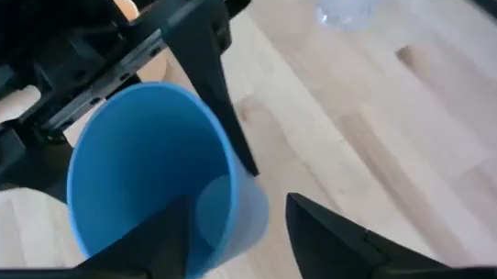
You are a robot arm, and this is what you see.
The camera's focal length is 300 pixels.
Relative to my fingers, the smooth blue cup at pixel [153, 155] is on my left.
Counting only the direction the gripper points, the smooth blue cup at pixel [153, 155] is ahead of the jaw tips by 58 millimeters.
